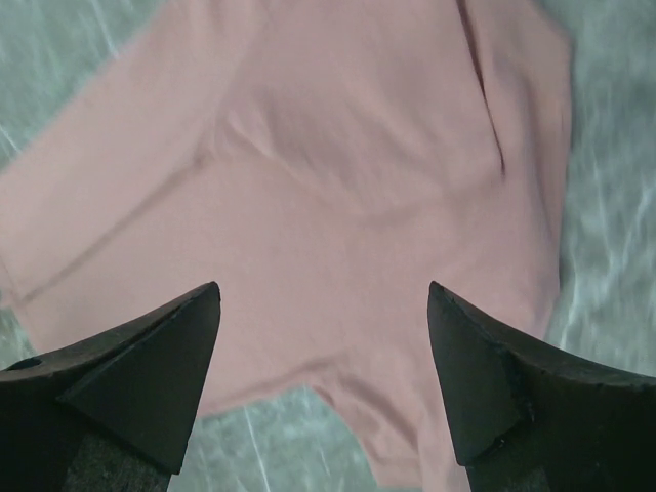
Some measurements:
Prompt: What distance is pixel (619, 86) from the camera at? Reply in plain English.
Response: It's roughly 22.7 centimetres from the lens.

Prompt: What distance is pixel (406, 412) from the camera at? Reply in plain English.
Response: It's roughly 32.7 centimetres from the lens.

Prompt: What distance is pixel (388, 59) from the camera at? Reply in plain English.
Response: It's roughly 27.1 centimetres from the lens.

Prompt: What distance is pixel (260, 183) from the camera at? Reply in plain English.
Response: It's roughly 33.1 centimetres from the lens.

